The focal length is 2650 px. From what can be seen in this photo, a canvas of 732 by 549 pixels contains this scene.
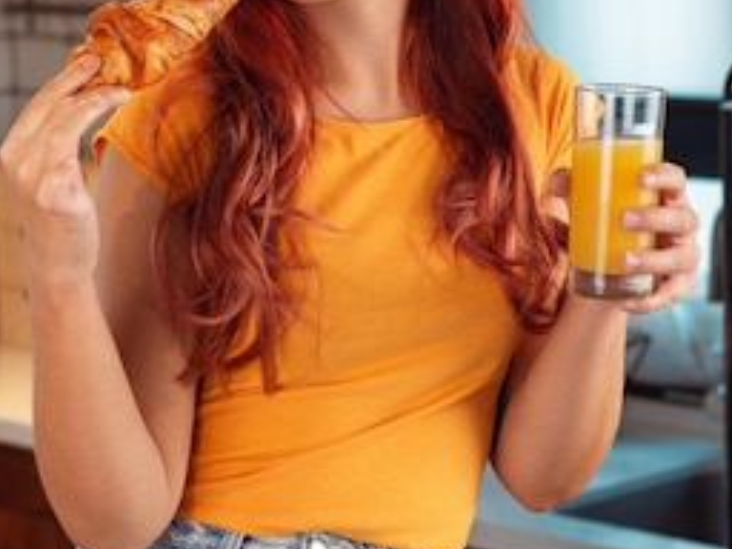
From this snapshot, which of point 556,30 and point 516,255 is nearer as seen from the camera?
point 516,255

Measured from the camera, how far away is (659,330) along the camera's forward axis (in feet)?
13.2

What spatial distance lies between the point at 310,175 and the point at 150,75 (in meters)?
0.23

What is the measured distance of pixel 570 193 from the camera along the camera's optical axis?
6.90 feet

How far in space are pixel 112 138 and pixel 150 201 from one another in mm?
68

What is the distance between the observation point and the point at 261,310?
7.03ft

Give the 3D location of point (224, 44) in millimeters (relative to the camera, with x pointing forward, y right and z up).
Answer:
(2255, -121, 196)

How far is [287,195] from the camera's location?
7.17ft

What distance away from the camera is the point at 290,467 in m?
2.17

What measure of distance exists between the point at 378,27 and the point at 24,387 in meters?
2.30

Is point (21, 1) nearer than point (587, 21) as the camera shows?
No

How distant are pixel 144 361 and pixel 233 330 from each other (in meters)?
0.08

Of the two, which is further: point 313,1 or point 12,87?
point 12,87

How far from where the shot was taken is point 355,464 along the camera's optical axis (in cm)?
218

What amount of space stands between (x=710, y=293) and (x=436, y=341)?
183 centimetres

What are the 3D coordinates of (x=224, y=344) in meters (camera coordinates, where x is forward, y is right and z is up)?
(2.16, -0.12, -0.06)

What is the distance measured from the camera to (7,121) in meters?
5.23

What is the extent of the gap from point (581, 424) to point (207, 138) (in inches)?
15.9

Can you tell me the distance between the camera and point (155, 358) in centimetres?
217

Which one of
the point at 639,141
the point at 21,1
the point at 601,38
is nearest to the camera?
the point at 639,141

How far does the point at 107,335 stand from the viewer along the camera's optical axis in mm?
2070

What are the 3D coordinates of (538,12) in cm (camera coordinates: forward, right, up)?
(417, 27, 41)

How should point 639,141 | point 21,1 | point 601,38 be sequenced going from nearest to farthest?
1. point 639,141
2. point 601,38
3. point 21,1
